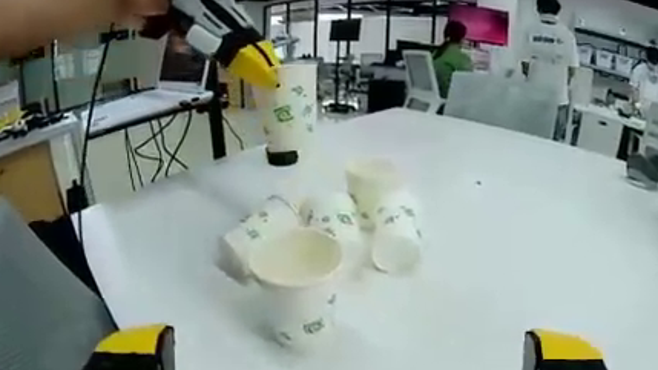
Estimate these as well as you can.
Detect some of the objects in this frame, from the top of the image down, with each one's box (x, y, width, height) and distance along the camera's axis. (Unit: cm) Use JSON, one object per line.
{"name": "pink display screen", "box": [448, 5, 61, 41], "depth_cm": 262.6}
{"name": "laptop", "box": [89, 34, 123, 100], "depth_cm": 62.5}
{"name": "gray mesh chair", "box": [402, 51, 41, 63], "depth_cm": 226.6}

